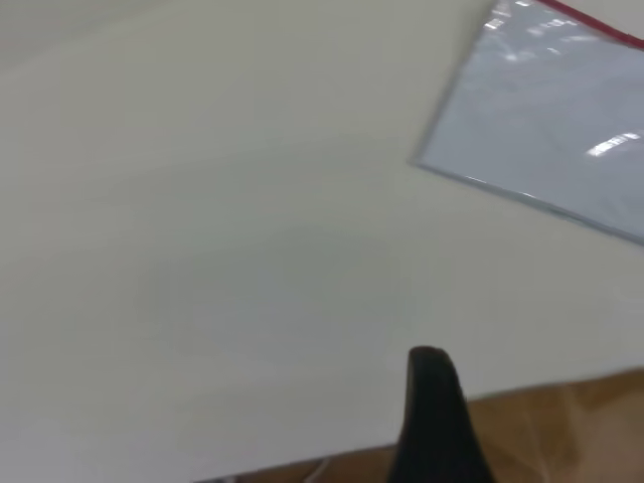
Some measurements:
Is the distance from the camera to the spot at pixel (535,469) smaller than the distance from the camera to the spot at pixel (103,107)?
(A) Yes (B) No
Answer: (B) No
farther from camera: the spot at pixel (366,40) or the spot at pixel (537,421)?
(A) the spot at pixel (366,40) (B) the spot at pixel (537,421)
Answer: (B) the spot at pixel (537,421)
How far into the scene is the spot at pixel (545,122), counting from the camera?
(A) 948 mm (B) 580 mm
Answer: (B) 580 mm
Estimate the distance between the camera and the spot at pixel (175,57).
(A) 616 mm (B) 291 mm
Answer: (A) 616 mm
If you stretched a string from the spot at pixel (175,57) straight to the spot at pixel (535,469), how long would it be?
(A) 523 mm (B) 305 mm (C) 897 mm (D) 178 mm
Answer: (C) 897 mm
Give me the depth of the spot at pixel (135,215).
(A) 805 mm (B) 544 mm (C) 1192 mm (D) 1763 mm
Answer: (B) 544 mm
